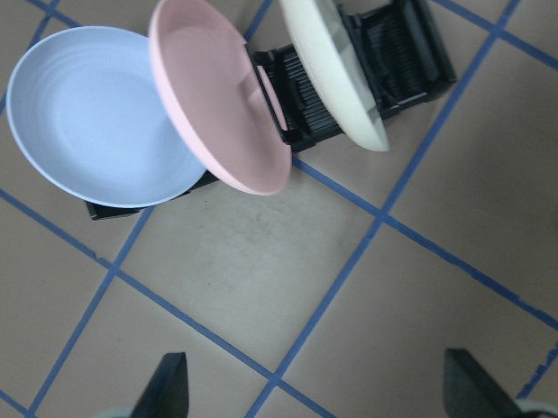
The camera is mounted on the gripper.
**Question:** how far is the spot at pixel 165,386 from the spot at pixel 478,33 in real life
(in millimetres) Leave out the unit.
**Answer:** 492

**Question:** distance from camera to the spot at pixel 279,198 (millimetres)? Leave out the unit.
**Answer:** 500

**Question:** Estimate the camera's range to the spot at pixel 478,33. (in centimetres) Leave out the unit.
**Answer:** 46.3

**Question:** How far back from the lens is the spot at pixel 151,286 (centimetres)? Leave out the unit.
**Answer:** 52.5

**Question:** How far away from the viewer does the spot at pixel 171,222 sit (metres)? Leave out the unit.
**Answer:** 0.518

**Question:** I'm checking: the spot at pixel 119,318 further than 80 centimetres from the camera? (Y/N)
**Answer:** N

